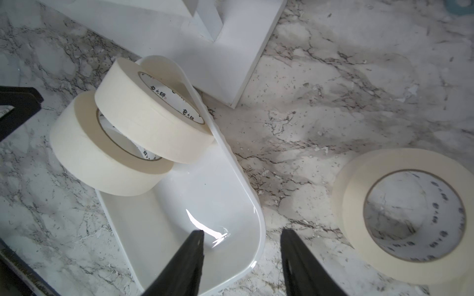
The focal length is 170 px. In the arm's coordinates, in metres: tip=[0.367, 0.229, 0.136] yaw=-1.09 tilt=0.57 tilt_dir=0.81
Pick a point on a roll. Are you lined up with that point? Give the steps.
Roll: at (107, 165)
Where the gripper would land: (257, 195)
Offset right in the picture ≈ -0.115 m
Offset up in the picture ≈ 0.037 m
Picture right, in the arm's axes = (cos(yaw), sin(yaw)) = (cos(-1.09), sin(-1.09)) = (0.462, -0.887)
Picture up, in the arm's axes = (-sin(yaw), cos(yaw)) = (0.887, 0.462)
Move = offset right · picture right + offset up · picture up = -0.115 · (0.462, -0.887) + 0.037 · (0.887, 0.462) = (-0.020, 0.119) m
New position = tip + move = (0.367, 0.229) + (-0.020, 0.119) = (0.347, 0.348) m
Length of the move = √((-0.020)² + 0.119²) = 0.121 m
Lined up (within 0.02 m)? 0.121 ≥ 0.02, so no
